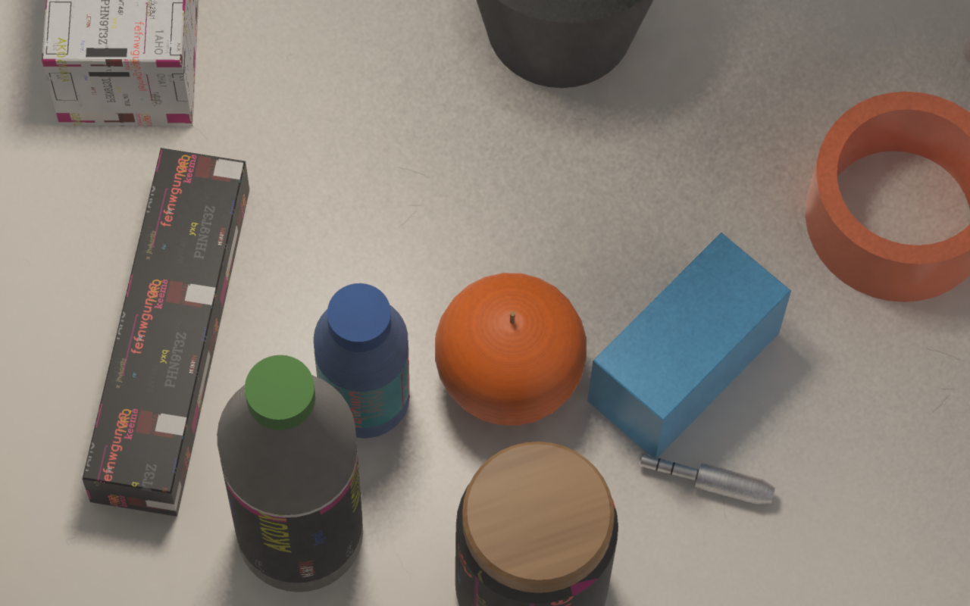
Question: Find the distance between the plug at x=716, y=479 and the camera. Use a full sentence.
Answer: Seen from the camera, the plug at x=716, y=479 lies at a depth of 1.40 m.

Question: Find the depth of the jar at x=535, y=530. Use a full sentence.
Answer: The picture puts the jar at x=535, y=530 at a depth of 1.28 m.

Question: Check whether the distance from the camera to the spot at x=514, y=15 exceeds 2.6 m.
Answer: No.

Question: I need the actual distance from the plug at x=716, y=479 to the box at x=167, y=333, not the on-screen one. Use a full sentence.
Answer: In the real scene, the plug at x=716, y=479 and the box at x=167, y=333 are separated by 0.28 m, point to point.

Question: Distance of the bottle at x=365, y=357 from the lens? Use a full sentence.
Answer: The range from the camera to the bottle at x=365, y=357 is 1.34 m.

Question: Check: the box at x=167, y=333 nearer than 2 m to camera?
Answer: Yes.

